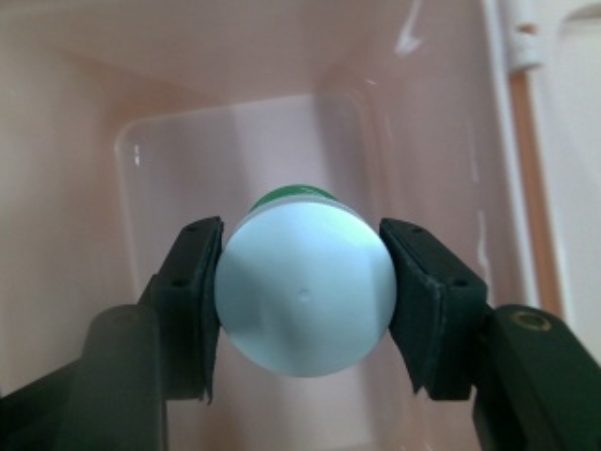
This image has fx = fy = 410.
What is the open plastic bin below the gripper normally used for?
Storing or holding things
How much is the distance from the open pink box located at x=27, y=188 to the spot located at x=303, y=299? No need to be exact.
0.12m
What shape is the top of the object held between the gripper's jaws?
Its top is round, like a disc.
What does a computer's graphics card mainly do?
It mainly produces the images that are shown on the screen.
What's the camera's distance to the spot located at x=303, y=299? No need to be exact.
0.09m
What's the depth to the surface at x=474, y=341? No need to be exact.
0.08m
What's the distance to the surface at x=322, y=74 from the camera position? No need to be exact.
0.22m
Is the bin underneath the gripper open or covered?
Open
